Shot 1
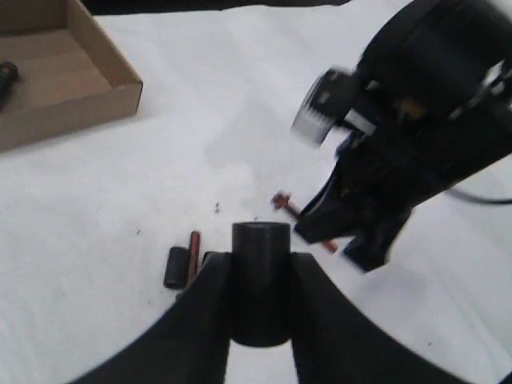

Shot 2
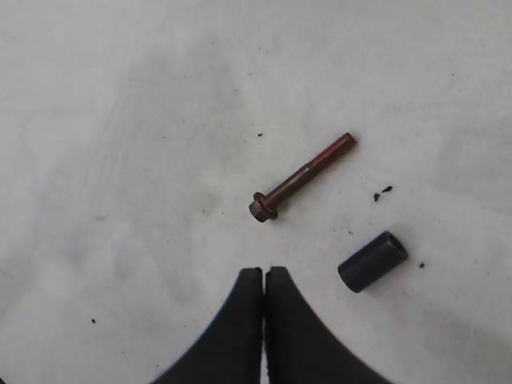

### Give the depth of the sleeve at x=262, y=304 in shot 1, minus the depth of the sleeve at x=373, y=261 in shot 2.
-0.10 m.

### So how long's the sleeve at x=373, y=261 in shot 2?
Approximately 0.04 m.

